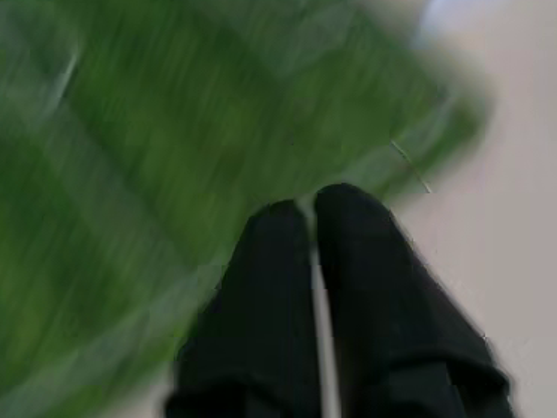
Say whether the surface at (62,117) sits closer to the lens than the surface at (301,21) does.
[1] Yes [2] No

[1] Yes

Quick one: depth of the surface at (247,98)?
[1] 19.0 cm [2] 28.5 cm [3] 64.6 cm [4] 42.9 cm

[1] 19.0 cm

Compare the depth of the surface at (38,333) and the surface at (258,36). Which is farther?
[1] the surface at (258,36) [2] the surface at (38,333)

[1] the surface at (258,36)

